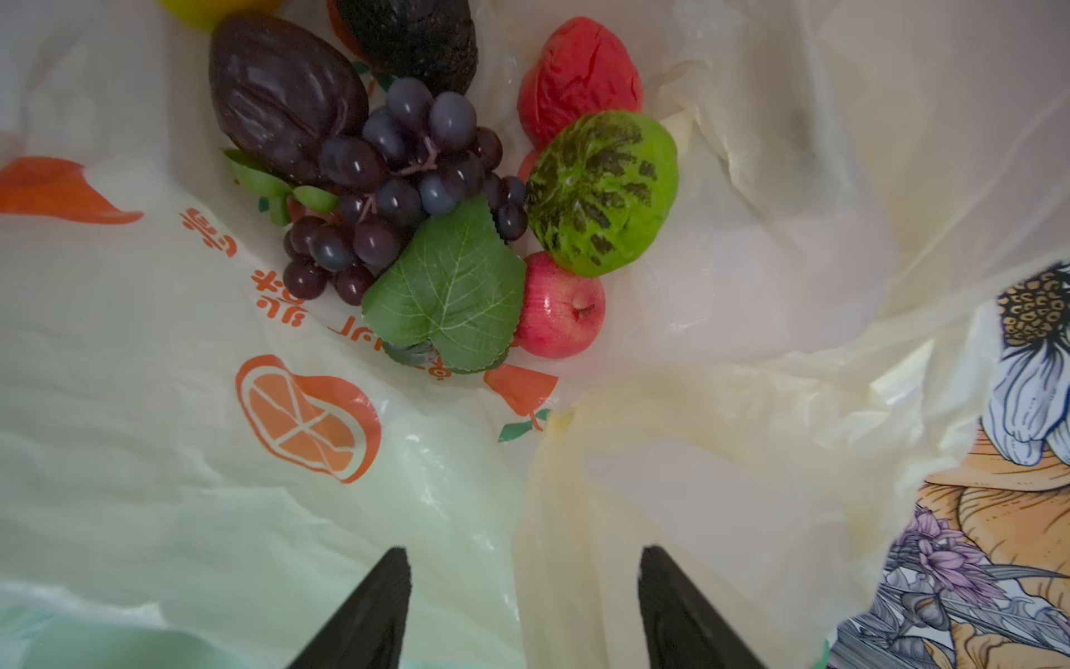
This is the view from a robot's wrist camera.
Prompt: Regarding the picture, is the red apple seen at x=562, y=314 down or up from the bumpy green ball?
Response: Down

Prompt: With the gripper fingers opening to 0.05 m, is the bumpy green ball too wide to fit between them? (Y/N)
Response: Y

